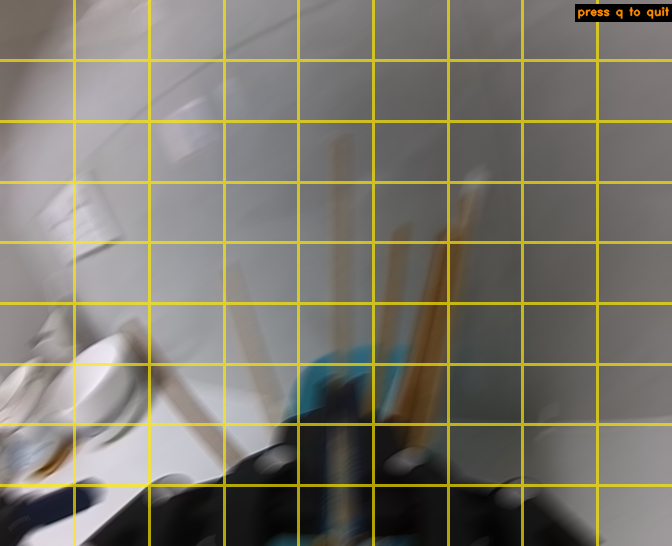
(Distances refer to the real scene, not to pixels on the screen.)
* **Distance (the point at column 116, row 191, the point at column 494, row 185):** 13 in
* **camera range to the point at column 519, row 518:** 2 in
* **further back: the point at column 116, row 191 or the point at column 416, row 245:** The point at column 116, row 191
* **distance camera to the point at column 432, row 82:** 6 in
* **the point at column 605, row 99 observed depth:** 5 in
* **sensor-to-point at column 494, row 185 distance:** 7 in
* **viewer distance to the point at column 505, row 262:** 8 in
